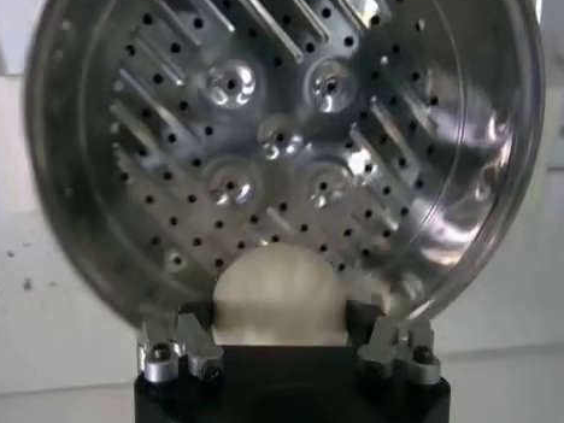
Q1. How far does the camera sit from point (466, 151)?
A1. 0.299 m

Q2. How far does the camera sit from point (134, 140)?
A2. 0.281 m

Q3. How far does the camera sit from point (500, 252)?
A3. 0.527 m

Q4. How far does the camera sit from point (89, 368)?
A4. 0.488 m

Q5. How far does the camera sit from point (539, 363)?
A5. 0.560 m

Q6. How far does the camera sit from point (323, 145)?
A6. 0.298 m

